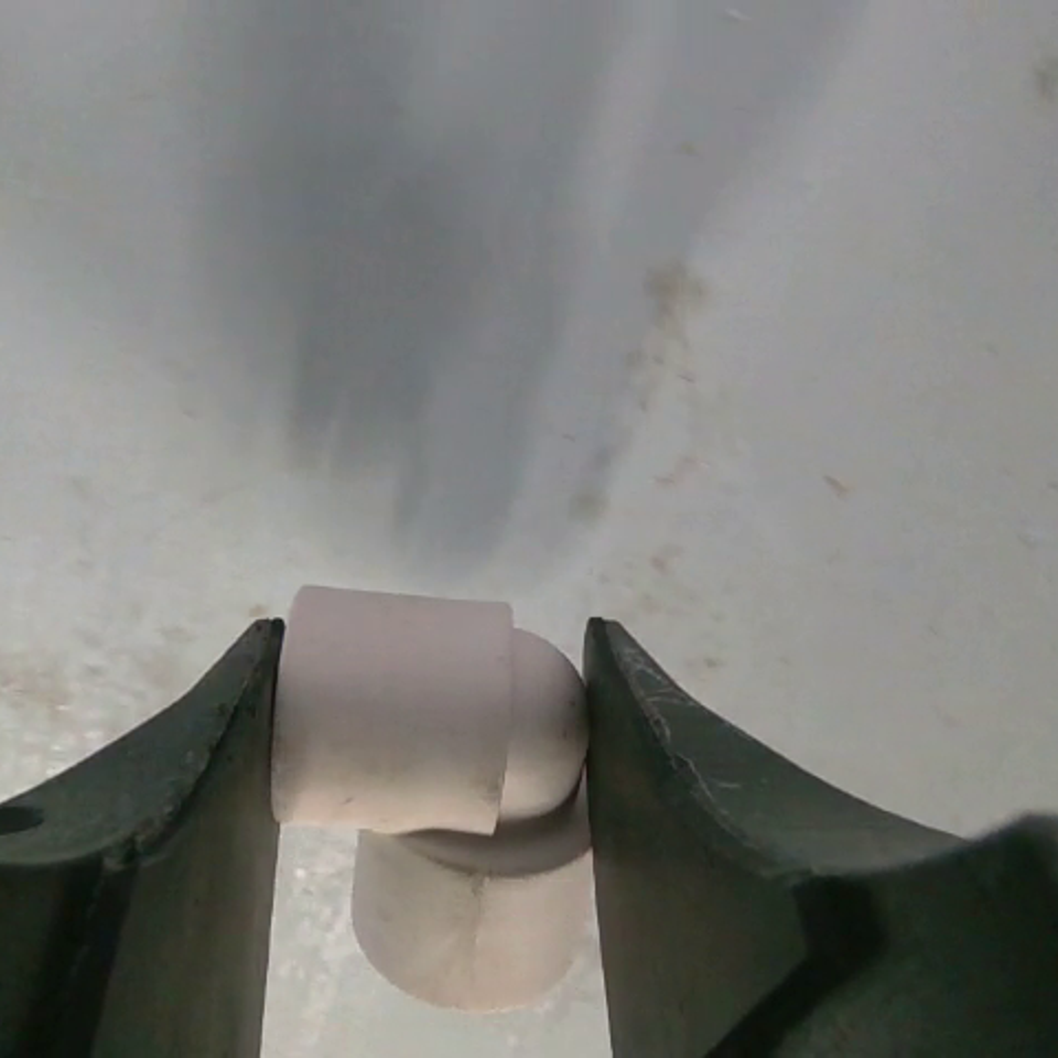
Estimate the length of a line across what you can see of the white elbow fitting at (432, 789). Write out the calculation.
Real span ≈ 5.8 cm
Edge pixels: (421, 997), (442, 601)
Span in the image = √((442 − 421)² + (997 − 601)²) = 397 px
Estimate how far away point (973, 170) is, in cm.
16.2
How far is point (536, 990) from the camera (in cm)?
13.7
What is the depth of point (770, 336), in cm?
17.0
